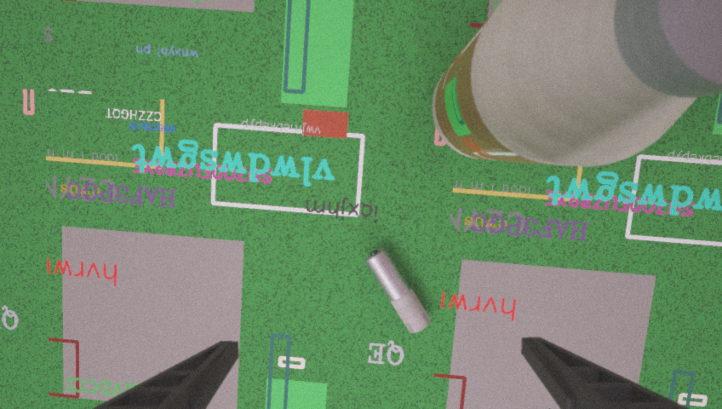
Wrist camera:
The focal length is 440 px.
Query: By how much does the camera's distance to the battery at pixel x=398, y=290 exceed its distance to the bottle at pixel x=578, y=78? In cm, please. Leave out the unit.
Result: 14.7
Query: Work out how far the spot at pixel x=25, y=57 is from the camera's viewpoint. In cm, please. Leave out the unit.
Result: 25.1
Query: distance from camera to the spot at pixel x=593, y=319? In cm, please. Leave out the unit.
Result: 25.5
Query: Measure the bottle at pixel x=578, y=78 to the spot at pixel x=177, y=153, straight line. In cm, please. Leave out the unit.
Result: 22.1
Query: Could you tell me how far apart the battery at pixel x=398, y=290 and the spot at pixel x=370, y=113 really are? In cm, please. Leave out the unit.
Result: 10.0
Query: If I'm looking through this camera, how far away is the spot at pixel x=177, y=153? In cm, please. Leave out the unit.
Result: 25.4
